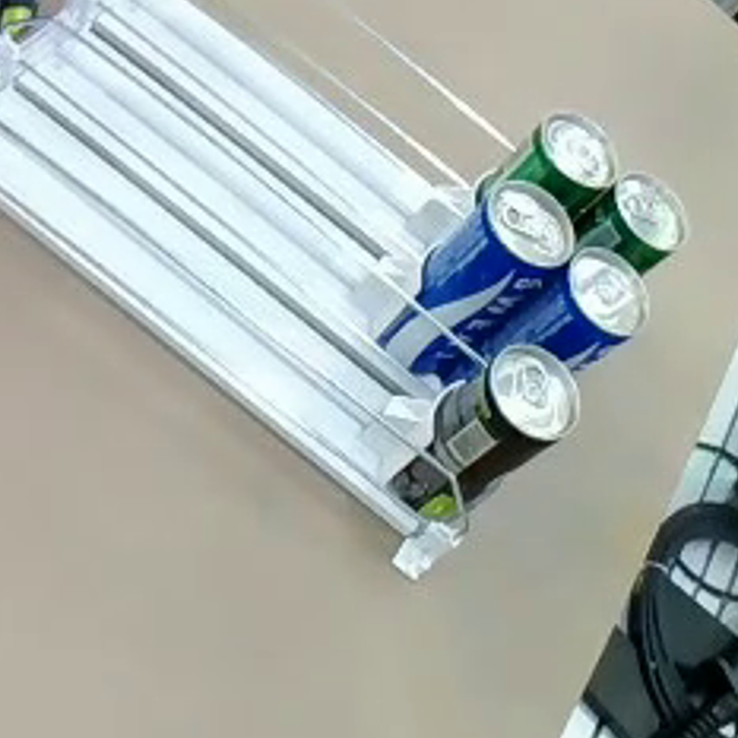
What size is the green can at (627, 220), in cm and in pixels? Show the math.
Physical size ≈ 4.7 cm
Opposite edges: (604, 197), (664, 257)
Size in pixels = sqrt((664 - 604)^2 + (257 - 197)^2) = 85 px
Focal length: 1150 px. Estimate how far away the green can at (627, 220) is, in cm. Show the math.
Depth = focal length * physical size / size in pixels = 1150 * 4.7 / 85 = 63.6 cm
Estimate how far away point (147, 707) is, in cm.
54.5
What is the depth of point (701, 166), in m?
0.883
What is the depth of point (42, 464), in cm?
56.2
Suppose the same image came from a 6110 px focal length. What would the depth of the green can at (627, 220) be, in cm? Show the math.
Depth = focal length * physical size / size in pixels = 6110 * 4.7 / 85 = 337.8 cm
